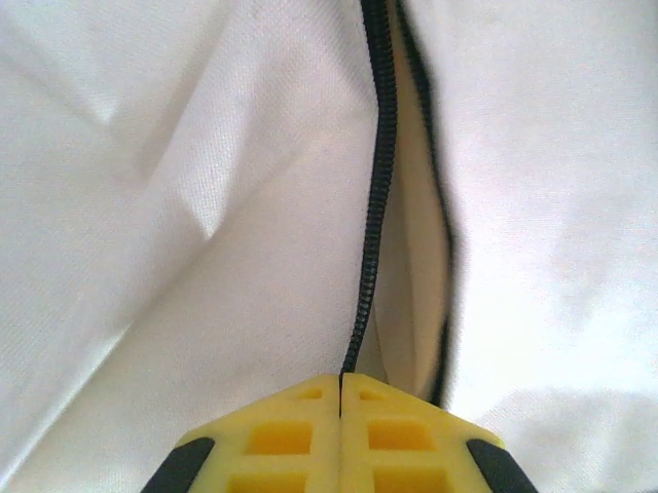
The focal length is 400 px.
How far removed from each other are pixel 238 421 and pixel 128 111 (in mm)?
82

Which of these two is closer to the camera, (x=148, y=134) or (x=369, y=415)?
(x=369, y=415)

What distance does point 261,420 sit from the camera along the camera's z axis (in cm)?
7.1

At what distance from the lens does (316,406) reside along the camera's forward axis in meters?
0.075

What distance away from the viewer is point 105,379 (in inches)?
4.35

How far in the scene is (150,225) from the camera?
10.4cm

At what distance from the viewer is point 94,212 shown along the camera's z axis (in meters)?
0.103

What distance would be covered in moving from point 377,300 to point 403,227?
0.023 metres

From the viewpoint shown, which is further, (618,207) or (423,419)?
(618,207)

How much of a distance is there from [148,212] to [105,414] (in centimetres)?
5.9

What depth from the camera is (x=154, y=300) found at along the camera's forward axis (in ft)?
0.359

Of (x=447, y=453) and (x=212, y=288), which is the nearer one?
(x=447, y=453)

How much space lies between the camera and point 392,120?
4.37 inches

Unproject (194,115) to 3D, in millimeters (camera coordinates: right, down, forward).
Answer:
(-36, -34, 104)

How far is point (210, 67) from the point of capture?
0.103 metres

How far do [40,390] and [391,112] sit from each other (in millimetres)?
120

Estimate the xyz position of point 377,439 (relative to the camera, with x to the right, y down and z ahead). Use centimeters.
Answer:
(0.8, 3.5, 7.3)

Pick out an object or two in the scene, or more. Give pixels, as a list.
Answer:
- bag (416, 257)
